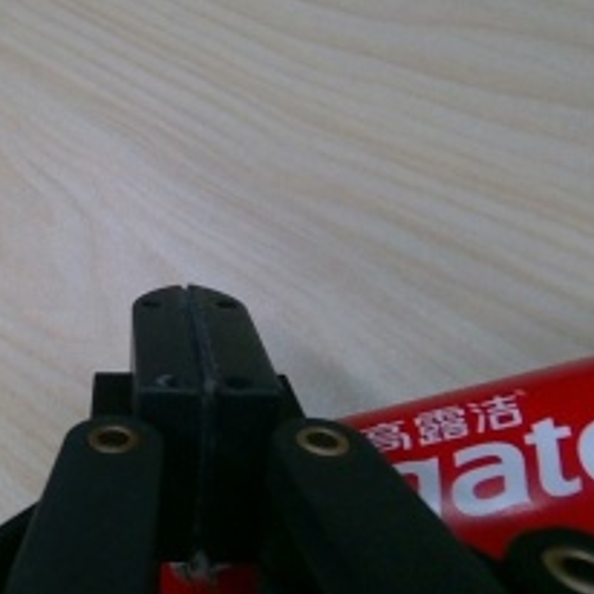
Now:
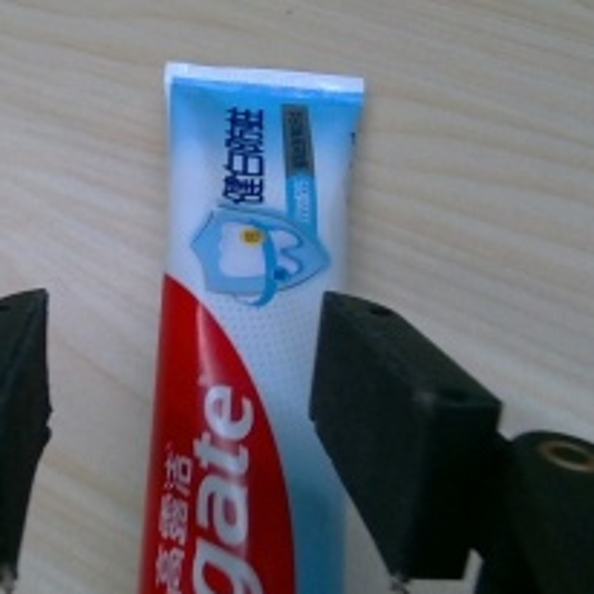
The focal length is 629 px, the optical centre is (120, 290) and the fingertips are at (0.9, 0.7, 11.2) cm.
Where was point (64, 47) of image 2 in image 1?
[365, 55]
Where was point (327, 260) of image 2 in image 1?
out of view
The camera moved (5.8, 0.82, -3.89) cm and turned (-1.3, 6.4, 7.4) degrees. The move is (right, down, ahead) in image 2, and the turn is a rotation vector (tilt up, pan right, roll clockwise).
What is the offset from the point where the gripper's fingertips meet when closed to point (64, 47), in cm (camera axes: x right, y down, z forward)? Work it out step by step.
Same point in image 1: (365, 55)
Lens distortion: small
Without the rotation = (365, 55) rotated by (1.3, -6.4, -7.4) degrees = (257, 22)
Parallax in x = 257 - 64 = 193 px
Pixels from centre = 257 - 120 = 137 px
Depth = (focal length * move right - pixels from centre * move ahead) / parallax = (629 * 5.8 - 137 * (-3.89)) / 193 = (3648.2 - (-532.93)) / 193 = 4181.13 / 193 = 21.7 cm
Right of the camera = (x - centre x) * depth / focal length = (64 - 120) * 21.7 / 629 = -1.9 cm
Down from the camera = (y - centre y) * depth / focal length = (47 - 290) * 21.7 / 629 = -8.4 cm
From the fingertips = (right, down, depth) - fingertips = (-1.9, -8.4, 21.7) - (0.9, 0.7, 11.2) = (-2.8, -9.1, 10.5) cm
Between the fingers? no
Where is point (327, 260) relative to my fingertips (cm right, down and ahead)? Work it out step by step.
Same point in image 1: out of view, so can't triangulate
Depth by eye ≈ 14.4 cm
Right of the camera = (x - centre x) * depth / focal length = (327 - 120) * 14.4 / 629 = 4.7 cm
Down from the camera = (y - centre y) * depth / focal length = (260 - 290) * 14.4 / 629 = -0.7 cm
From the fingertips = (right, down, depth) - fingertips = (4.7, -0.7, 14.4) - (0.9, 0.7, 11.2) = (3.8, -1.4, 3.2) cm
Between the fingers? no
